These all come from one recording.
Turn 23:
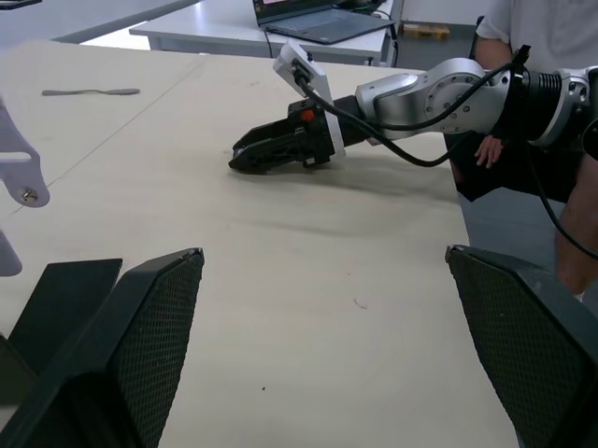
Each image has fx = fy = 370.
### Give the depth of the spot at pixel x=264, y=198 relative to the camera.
34.5cm.

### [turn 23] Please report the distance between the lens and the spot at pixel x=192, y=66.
64.2cm.

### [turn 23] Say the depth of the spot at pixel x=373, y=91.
35.0cm.

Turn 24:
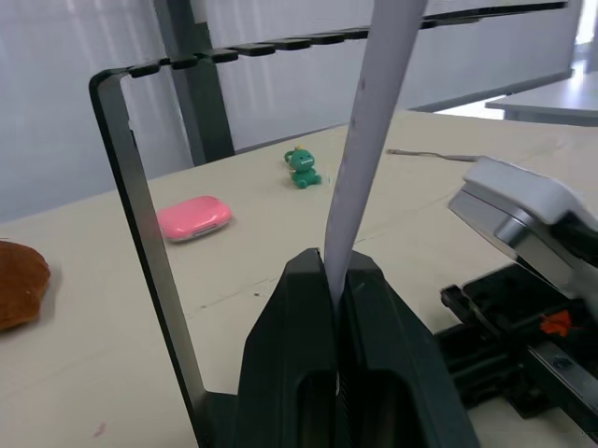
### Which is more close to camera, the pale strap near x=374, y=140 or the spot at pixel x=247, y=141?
The pale strap near x=374, y=140.

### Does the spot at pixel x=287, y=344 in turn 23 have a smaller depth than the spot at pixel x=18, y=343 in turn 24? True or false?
True.

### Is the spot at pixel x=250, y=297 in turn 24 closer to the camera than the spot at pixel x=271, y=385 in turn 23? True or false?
False.

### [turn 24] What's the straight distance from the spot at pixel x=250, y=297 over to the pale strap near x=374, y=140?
24.4cm.

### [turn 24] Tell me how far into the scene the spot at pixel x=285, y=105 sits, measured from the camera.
90.0cm.

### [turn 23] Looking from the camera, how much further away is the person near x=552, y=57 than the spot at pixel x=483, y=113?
49.4cm.

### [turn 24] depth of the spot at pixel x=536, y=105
90.0cm.

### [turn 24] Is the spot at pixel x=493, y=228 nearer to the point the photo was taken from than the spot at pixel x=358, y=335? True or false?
False.

